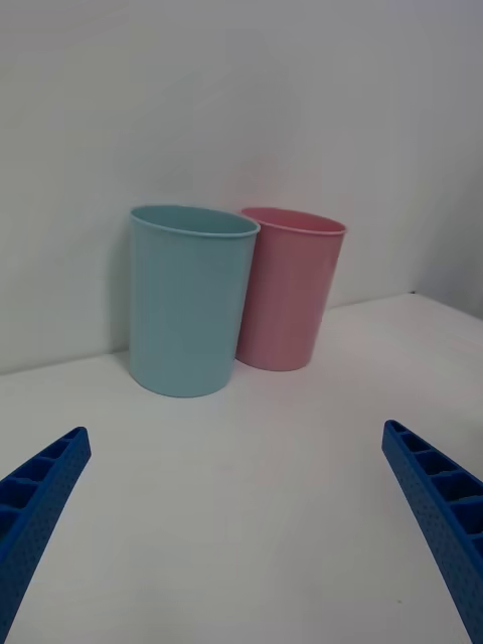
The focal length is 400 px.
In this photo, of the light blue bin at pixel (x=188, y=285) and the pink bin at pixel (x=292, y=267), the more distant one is the pink bin.
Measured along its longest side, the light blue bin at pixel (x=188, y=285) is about 0.265 m.
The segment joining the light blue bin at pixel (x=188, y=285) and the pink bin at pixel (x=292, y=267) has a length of 0.162 m.
